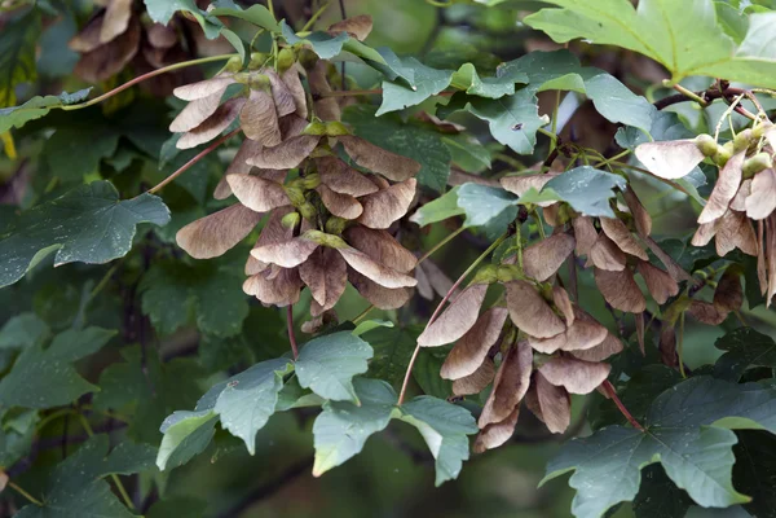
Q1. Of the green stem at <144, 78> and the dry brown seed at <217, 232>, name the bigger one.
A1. The green stem.

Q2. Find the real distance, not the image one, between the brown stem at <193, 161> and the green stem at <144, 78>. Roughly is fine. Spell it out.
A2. Forty millimetres.

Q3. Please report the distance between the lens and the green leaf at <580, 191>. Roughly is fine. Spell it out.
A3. Four hundred fifty-three millimetres.

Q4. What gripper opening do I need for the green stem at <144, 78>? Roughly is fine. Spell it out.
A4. Two millimetres.

